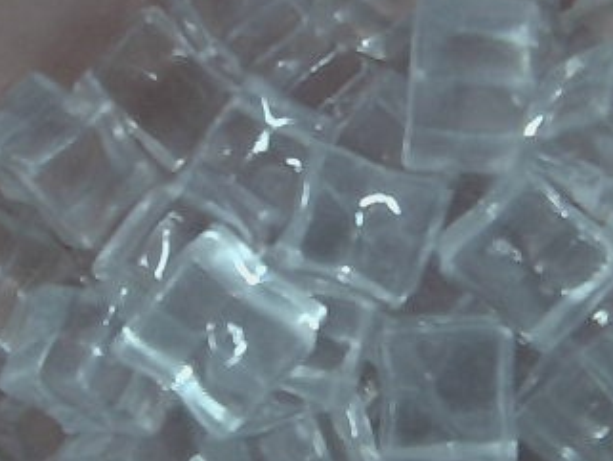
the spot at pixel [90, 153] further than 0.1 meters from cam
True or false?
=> true
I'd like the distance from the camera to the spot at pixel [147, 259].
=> roughly 0.158 meters
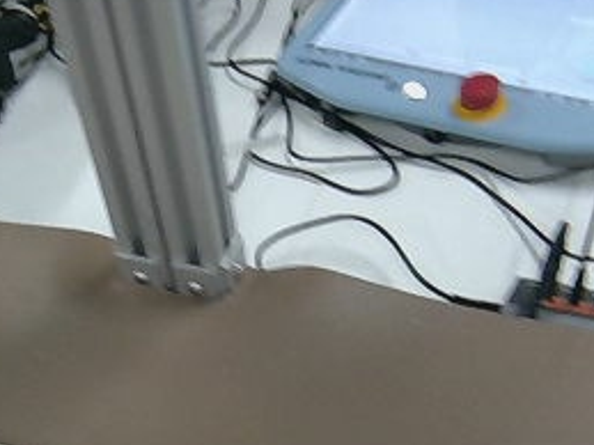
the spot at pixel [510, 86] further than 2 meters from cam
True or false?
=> false
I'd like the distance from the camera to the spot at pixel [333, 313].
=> roughly 0.573 meters
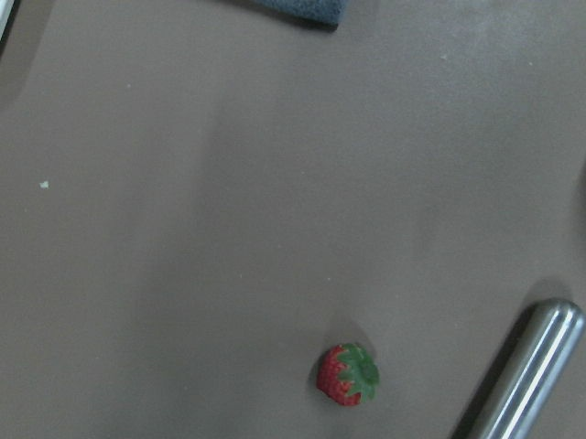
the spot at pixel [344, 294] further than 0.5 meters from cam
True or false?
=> false
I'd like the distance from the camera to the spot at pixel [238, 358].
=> roughly 0.252 meters
